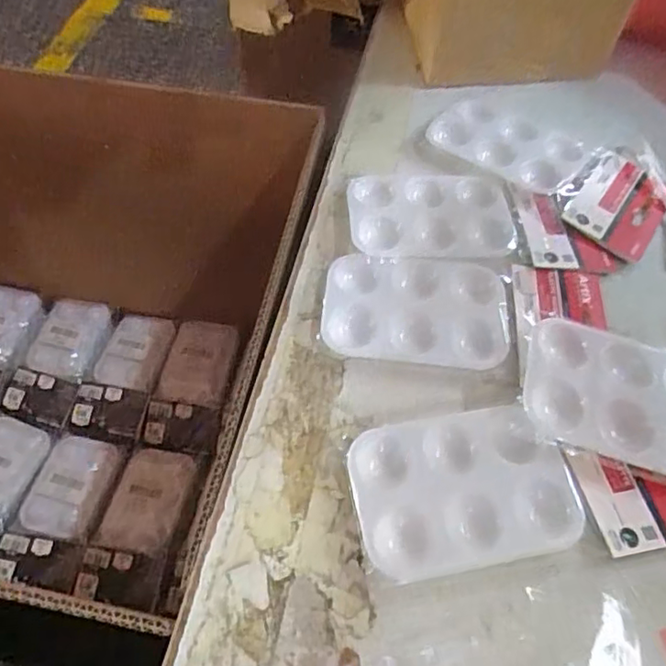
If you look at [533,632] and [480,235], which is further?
[480,235]

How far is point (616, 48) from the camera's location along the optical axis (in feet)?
1.737

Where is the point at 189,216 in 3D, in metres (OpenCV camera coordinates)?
(-0.195, -0.159, 0.789)

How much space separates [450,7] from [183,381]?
55.9 centimetres

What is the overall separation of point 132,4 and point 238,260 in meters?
1.133

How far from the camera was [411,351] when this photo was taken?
0.388 metres

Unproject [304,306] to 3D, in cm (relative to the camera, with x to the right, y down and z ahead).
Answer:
(-2.1, -1.9, 41.7)

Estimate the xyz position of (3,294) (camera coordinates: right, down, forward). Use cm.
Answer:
(-49.7, -5.9, 87.2)

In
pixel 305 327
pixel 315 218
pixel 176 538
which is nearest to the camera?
pixel 305 327

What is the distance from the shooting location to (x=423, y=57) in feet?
1.764

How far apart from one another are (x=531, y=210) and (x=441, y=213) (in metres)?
0.073

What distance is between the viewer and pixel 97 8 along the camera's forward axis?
1538 millimetres

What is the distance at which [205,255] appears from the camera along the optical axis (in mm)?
850

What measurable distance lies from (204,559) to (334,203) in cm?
27.4

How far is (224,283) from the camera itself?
88.7 cm

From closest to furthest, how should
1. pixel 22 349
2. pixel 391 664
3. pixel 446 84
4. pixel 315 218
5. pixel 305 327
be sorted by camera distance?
1. pixel 391 664
2. pixel 305 327
3. pixel 315 218
4. pixel 446 84
5. pixel 22 349

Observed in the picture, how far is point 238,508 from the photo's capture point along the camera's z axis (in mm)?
345

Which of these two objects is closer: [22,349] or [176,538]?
[176,538]

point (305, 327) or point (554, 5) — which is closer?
point (305, 327)

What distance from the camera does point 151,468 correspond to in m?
0.742

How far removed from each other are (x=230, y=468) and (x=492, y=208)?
26.9 cm

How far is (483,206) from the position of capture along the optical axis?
1.477 feet

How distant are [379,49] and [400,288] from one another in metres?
0.289
